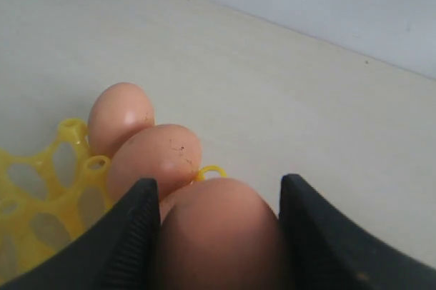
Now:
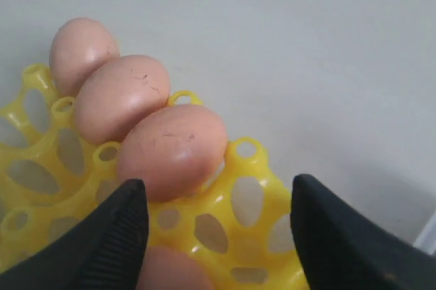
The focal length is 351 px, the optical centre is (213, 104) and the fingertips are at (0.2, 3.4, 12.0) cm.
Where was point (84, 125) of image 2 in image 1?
[116, 187]
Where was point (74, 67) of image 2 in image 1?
[112, 128]
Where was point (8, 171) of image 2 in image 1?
[28, 221]
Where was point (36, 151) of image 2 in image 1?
[58, 206]
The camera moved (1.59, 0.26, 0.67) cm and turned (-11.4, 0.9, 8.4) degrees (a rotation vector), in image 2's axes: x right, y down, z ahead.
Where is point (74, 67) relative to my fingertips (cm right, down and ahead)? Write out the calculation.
Same point in image 1: (112, 128)
Lens distortion: small
Corrected for the turn = (112, 128) rotated by (11.4, -0.9, -8.4) degrees = (105, 73)
Disparity in x = 105 − 74 = 31 px
Pixels from centre = 105 − 213 = -108 px
Depth = (focal length × move right − pixels from centre × move ahead) / disparity = (351 × 1.59 − (-108) × 0.67) / 31 = (558.09 − (-72.36)) / 31 = 630.45 / 31 = 20.3 cm
Right of the camera = (x − centre x) × depth / focal length = (74 − 213) × 20.3 / 351 = -8.0 cm
Down from the camera = (y − centre y) × depth / focal length = (67 − 104) × 20.3 / 351 = -2.1 cm
Offset = (right, down, depth) − fingertips = (-8.0, -2.1, 20.3) − (0.2, 3.4, 12.0) = (-8.2, -5.5, 8.3) cm
Is that point where the fingertips would close? no
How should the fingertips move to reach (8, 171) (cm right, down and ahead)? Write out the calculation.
Same point in image 1: (28, 221)
Lens distortion: small
Corrected for the turn = (28, 221) rotated by (11.4, -0.9, -8.4) degrees = (44, 173)
Disparity in x = 44 − 8 = 36 px
Pixels from centre = 44 − 213 = -169 px
Depth = (focal length × move right − pixels from centre × move ahead) / disparity = (351 × 1.59 − (-169) × 0.67) / 36 = (558.09 − (-113.23)) / 36 = 671.32 / 36 = 18.6 cm
Right of the camera ≈ -10.7 cm
Down from the camera ≈ 3.5 cm
Offset = (right, down, depth) − fingertips = (-10.7, 3.5, 18.6) − (0.2, 3.4, 12.0) = (-10.9, 0.1, 6.6) cm
Is that point where the fingertips would close? no
